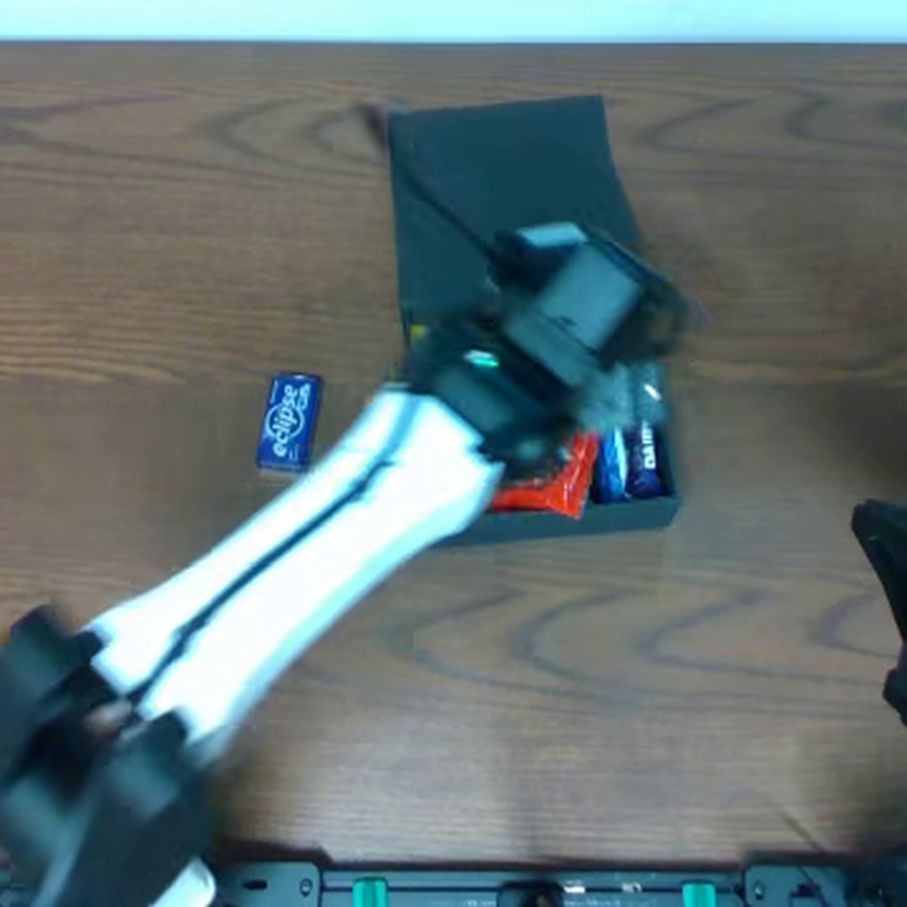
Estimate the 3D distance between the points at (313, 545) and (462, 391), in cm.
10.4
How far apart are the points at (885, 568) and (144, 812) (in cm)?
33.5
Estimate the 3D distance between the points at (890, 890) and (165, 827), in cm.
46.0
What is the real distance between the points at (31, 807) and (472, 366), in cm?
26.1
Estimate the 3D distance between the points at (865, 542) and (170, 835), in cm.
33.1
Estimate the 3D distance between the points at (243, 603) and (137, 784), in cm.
7.9
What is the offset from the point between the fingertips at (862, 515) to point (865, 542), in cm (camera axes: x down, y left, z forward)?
1.3, 0.1, -0.6
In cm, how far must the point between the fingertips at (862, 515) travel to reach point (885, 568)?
3.0
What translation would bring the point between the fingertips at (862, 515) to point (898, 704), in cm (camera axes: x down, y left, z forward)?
7.7, 0.4, -5.9
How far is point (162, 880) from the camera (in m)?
0.477
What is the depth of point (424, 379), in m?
0.524
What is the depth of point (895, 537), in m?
0.513
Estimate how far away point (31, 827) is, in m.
0.450
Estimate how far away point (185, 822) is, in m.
0.442
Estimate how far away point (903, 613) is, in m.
0.516
